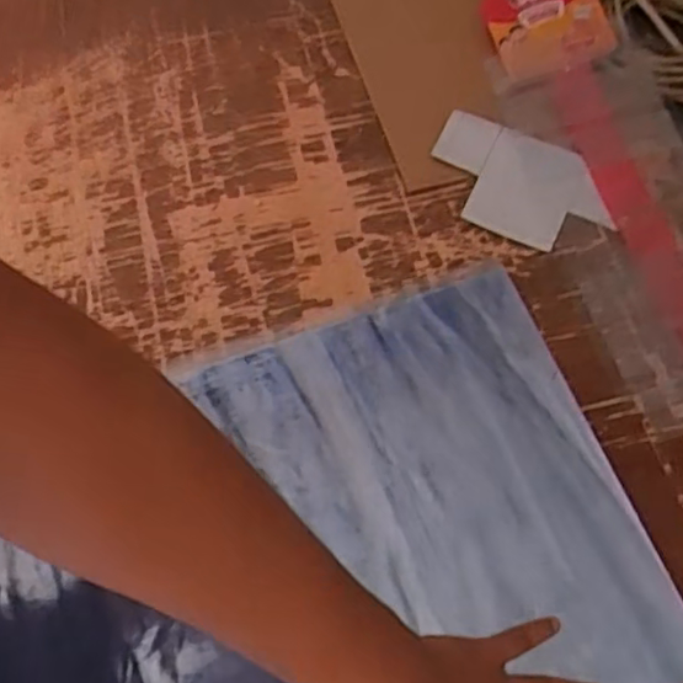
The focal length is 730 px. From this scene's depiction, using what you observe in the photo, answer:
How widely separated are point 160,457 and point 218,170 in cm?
43.2

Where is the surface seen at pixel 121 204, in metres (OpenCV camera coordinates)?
(-0.191, -0.118, 0.634)

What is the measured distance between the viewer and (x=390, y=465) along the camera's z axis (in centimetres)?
52.4

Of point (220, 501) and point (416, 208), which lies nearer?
point (220, 501)

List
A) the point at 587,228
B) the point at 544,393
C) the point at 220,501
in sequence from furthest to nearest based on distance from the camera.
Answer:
the point at 587,228, the point at 544,393, the point at 220,501

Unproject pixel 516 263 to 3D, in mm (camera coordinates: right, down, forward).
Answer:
(144, -64, 616)

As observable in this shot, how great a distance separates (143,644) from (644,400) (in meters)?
0.40

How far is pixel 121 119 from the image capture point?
67.7 cm

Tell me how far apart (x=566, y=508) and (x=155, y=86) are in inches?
20.54

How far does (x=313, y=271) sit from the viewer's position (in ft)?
1.99

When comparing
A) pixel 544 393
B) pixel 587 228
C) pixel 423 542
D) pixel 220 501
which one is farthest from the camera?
pixel 587 228

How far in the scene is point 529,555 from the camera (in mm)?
492

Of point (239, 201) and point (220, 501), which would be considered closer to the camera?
point (220, 501)

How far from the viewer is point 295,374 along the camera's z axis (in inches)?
21.72

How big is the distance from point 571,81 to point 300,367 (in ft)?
1.22

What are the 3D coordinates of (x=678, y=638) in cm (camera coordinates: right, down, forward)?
(21.8, 19.2, 47.7)

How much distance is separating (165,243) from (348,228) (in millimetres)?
156

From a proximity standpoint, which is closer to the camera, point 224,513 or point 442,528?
point 224,513

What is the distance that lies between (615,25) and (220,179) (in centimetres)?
38.8

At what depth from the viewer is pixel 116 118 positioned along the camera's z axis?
67.7 cm

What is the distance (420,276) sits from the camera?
60.7 centimetres

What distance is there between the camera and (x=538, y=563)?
0.49 metres

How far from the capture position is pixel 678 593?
1.626 feet
